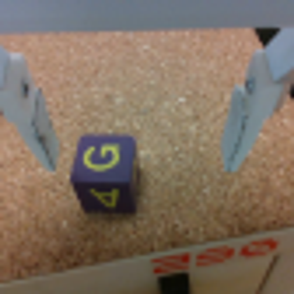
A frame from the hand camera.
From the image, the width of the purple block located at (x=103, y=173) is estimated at 3.6 centimeters.
